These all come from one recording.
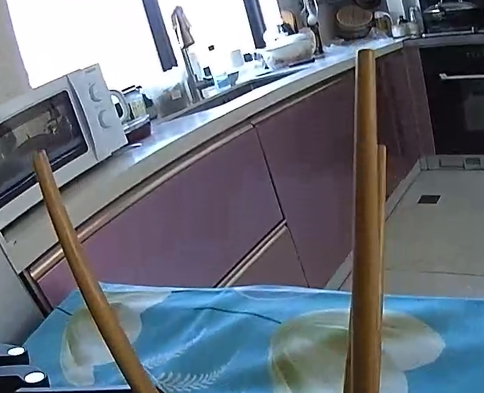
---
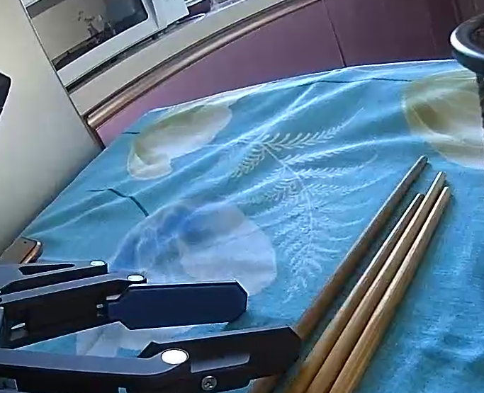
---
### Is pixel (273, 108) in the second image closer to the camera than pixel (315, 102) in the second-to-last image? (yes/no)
Yes.

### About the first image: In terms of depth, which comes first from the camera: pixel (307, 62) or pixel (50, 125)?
pixel (50, 125)

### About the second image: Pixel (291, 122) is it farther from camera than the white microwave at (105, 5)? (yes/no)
No.

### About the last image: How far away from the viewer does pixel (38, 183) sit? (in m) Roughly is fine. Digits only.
0.5

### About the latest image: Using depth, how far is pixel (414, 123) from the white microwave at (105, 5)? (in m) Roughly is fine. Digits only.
0.9

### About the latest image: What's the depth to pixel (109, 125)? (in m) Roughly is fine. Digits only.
0.7

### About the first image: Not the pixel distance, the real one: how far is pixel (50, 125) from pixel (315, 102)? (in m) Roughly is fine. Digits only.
0.9

